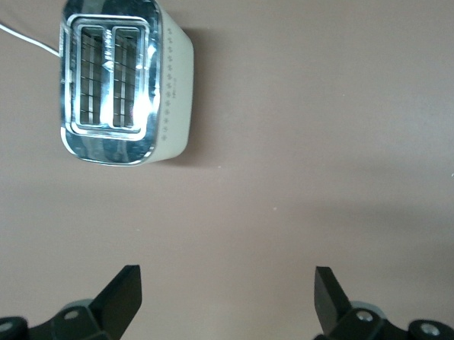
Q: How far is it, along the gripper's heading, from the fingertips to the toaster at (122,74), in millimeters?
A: Something like 300 mm.
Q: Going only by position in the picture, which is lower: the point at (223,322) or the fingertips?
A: The point at (223,322) is lower in the picture.
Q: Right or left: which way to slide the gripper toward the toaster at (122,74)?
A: The answer is left.
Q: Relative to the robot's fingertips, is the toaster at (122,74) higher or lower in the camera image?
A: The toaster at (122,74) is higher in the camera image.
